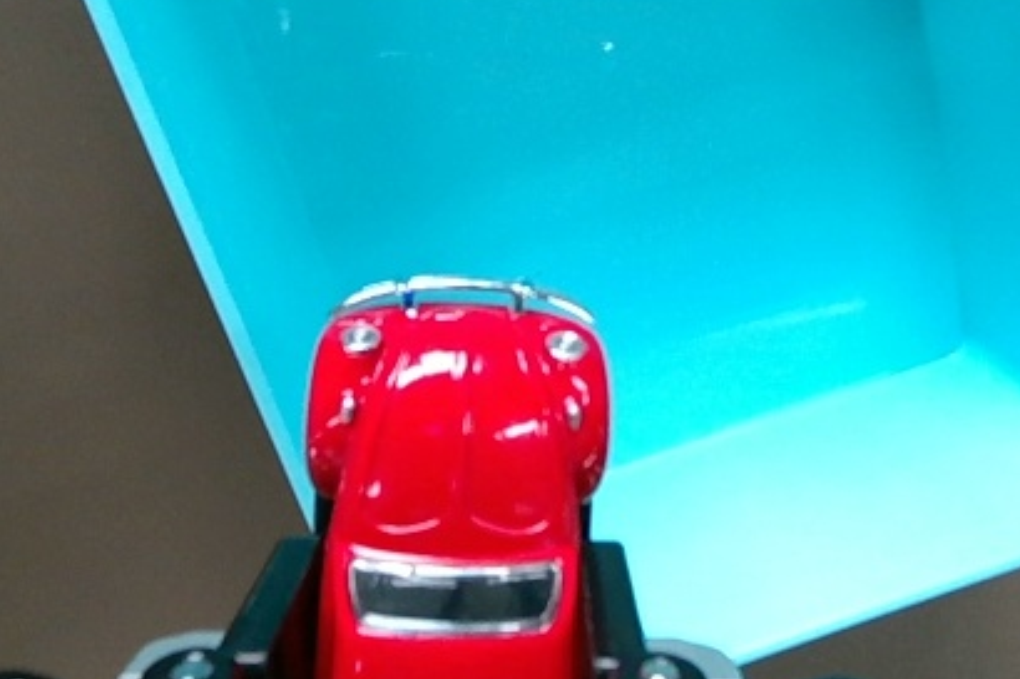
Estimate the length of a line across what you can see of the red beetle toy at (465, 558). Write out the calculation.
Physical span: about 3.5 cm
Opposite edges: (325, 557), (581, 560)
Apparent span = sqrt((581 - 325)^2 + (560 - 557)^2) = 256 px
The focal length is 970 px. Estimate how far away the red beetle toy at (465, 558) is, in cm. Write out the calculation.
Distance = focal length * physical span / apparent span = 970 * 3.5 / 256 = 13.3 cm
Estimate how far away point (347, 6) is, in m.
0.301
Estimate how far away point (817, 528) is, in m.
0.318
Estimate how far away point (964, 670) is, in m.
0.430
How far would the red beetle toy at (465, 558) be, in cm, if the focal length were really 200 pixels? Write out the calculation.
Distance = focal length * physical span / apparent span = 200 * 3.5 / 256 = 2.7 cm
